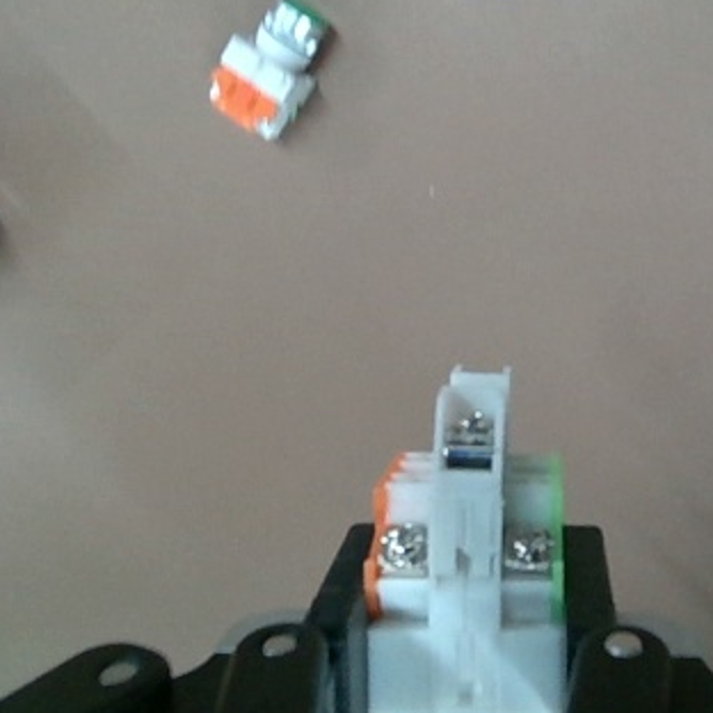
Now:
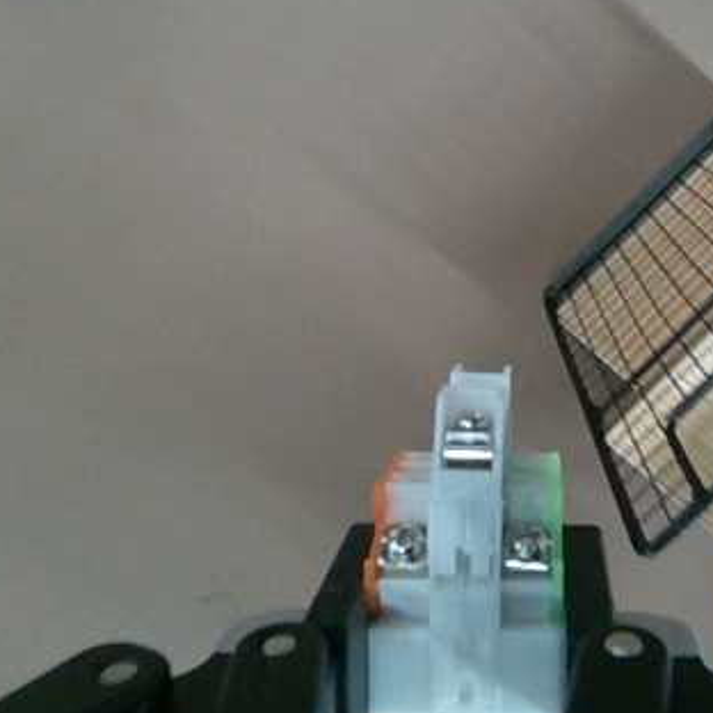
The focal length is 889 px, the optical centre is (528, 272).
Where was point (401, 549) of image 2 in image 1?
moved
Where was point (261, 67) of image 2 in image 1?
[602, 430]
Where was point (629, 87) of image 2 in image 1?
out of view
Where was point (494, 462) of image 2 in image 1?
moved
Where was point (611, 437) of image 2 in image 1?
out of view
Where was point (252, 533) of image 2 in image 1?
out of view
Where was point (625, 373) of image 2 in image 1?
out of view
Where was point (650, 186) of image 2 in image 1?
out of view
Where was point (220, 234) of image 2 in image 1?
hidden
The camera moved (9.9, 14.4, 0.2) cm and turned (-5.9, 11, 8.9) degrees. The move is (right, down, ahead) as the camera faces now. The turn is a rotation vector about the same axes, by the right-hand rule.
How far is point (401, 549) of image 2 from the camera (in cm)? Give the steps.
Match in image 1: it moved, so can't triangulate
Estimated depth ≈ 13.7 cm
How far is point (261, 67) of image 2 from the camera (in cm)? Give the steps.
Match in image 1: (602, 430)
Lens distortion: small
With the camera's turn undone = (602, 430) rotated by (5.9, -11, -8.9) degrees = (448, 337)
Disparity in y = 337 - 67 = 270 px
Pixels from centre = 337 - 272 = 65 px
Depth = (focal length × move down - pixels from centre × move ahead) / disparity = (889 × 14.4 - 65 × 0.2) / 270 = (12801.6 - 13) / 270 = 12788.6 / 270 = 47.4 cm
